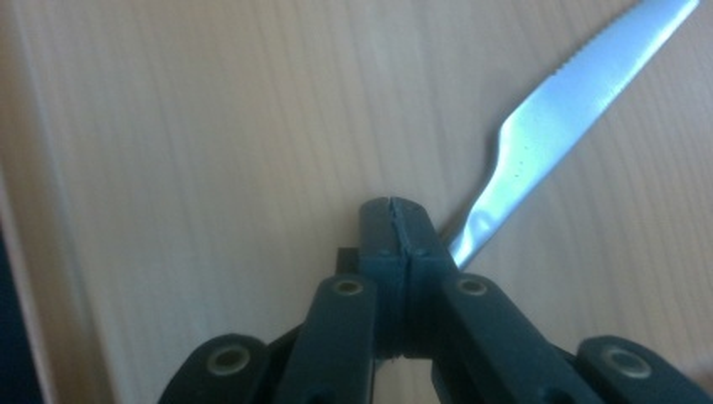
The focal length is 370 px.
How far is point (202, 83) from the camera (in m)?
0.112
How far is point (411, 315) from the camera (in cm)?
7.6
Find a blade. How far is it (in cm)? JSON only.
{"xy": [579, 93], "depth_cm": 12.1}
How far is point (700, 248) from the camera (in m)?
0.125
